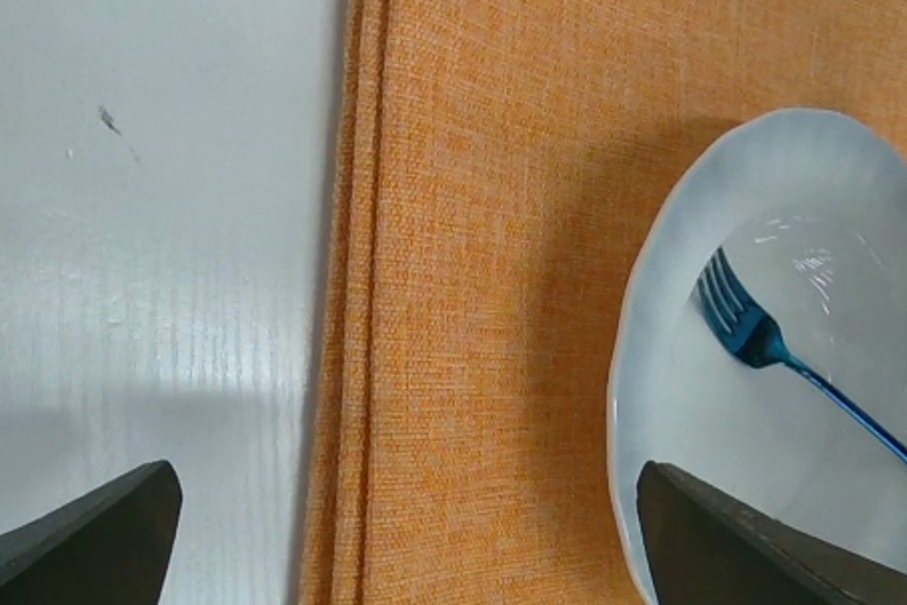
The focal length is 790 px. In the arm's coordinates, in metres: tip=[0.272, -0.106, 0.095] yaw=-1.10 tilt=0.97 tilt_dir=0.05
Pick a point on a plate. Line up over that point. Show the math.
Plate: pixel (823, 221)
Going straight down, the gripper lands at: (260, 442)
Error right in the picture ≈ 0.215 m
Error up in the picture ≈ 0.077 m
Picture right, in the arm's axes = (cos(yaw), sin(yaw)) = (cos(-1.10), sin(-1.10)) = (0.454, -0.891)
Picture up, in the arm's axes = (-sin(yaw), cos(yaw)) = (0.891, 0.454)
Move = error right × picture right + error up × picture up = 0.215 × (0.454, -0.891) + 0.077 × (0.891, 0.454) = (0.166, -0.157) m
Target = tip + move = (0.272, -0.106) + (0.166, -0.157) = (0.438, -0.263) m
Length of the move = √(0.166² + (-0.157)²) = 0.228 m
Lined up already (within 0.02 m)? 0.228 ≥ 0.02, so no
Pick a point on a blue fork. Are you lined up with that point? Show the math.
Blue fork: pixel (735, 317)
Going straight down, the gripper lands at: (260, 442)
Error right in the picture ≈ 0.178 m
Error up in the picture ≈ 0.039 m
Picture right, in the arm's axes = (cos(yaw), sin(yaw)) = (cos(-1.10), sin(-1.10)) = (0.454, -0.891)
Picture up, in the arm's axes = (-sin(yaw), cos(yaw)) = (0.891, 0.454)
Move = error right × picture right + error up × picture up = 0.178 × (0.454, -0.891) + 0.039 × (0.891, 0.454) = (0.116, -0.141) m
Target = tip + move = (0.272, -0.106) + (0.116, -0.141) = (0.388, -0.247) m
Length of the move = √(0.116² + (-0.141)²) = 0.183 m
Lined up (within 0.02 m)? 0.183 ≥ 0.02, so no
